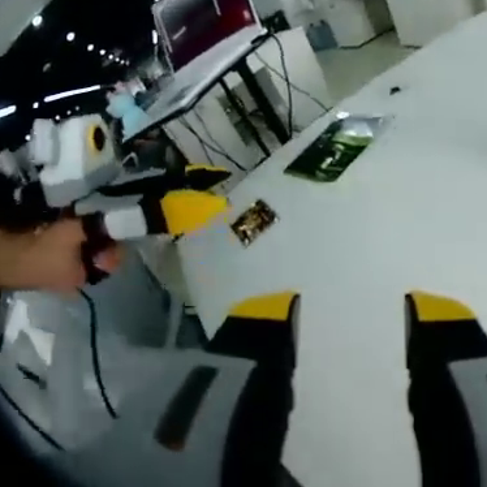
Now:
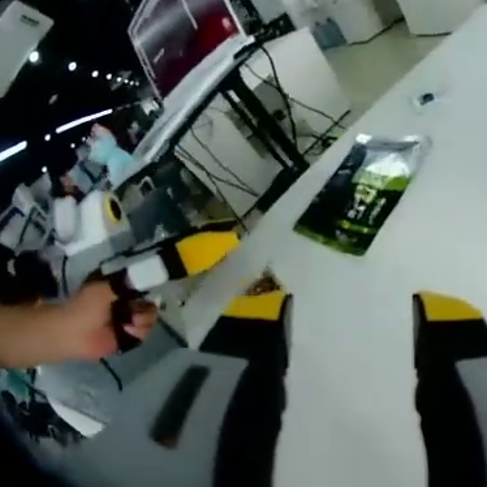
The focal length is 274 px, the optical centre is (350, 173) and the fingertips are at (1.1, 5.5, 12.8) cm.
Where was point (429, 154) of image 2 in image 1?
[392, 128]
